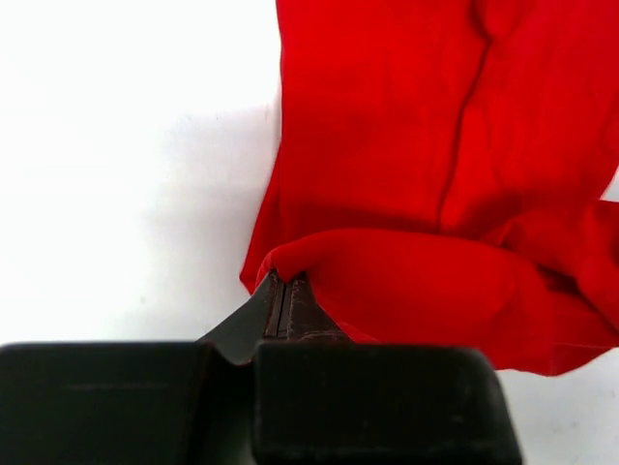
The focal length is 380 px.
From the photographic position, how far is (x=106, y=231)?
0.768ft

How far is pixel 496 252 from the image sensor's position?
20.8cm

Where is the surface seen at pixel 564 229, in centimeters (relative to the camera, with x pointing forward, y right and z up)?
(19.9, 13.9, 0.4)

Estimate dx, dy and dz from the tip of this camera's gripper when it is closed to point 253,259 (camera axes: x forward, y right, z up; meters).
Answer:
(0.093, -0.025, 0.002)

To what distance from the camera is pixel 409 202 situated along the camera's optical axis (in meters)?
0.231

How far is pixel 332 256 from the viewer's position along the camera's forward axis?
0.183 m

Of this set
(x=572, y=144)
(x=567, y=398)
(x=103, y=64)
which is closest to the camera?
(x=103, y=64)

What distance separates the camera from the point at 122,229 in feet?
0.768

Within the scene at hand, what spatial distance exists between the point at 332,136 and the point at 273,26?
65 millimetres

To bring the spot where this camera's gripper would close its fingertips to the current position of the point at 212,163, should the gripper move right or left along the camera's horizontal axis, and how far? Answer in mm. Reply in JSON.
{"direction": "left", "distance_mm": 47}

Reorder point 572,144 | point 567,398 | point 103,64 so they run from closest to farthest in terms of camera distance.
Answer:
1. point 103,64
2. point 572,144
3. point 567,398

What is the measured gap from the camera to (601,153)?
22.8 cm

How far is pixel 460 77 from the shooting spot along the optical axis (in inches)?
8.38

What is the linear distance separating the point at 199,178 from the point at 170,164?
1.8 cm

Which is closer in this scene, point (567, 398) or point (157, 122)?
point (157, 122)

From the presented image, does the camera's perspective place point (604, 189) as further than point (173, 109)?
Yes

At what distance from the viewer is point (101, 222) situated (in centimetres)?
23.1

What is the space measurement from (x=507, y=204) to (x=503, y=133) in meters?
0.043

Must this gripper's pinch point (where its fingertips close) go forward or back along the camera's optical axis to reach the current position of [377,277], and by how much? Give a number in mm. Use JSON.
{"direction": "forward", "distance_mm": 45}

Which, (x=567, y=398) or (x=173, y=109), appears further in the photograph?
(x=567, y=398)

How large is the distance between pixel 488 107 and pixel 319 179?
0.106 m

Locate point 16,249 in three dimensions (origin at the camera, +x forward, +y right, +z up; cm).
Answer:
(23.5, -17.8, -0.8)

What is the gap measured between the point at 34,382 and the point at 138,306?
9.55 inches

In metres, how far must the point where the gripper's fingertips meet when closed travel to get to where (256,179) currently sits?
0.096

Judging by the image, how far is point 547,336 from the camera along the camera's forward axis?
20.4 cm

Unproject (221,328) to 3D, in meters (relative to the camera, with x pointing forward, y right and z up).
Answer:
(0.089, -0.019, -0.022)

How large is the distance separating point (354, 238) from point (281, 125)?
0.260 ft
